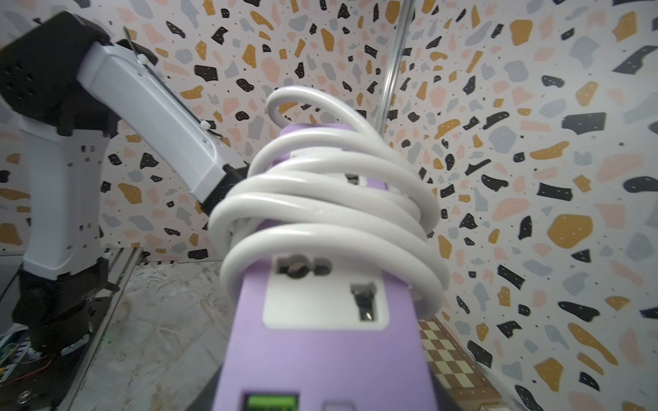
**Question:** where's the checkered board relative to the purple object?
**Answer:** It's behind the purple object, partly hidden by it and sticking out on the right.

**Question:** Please report the distance between the lens and the point at x=533, y=276.
**Answer:** Measured from the camera, the point at x=533, y=276 is 47.1 centimeters away.

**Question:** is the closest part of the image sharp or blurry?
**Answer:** a bit blurry

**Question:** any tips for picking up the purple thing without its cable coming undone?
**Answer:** grip the body and cable wraps together

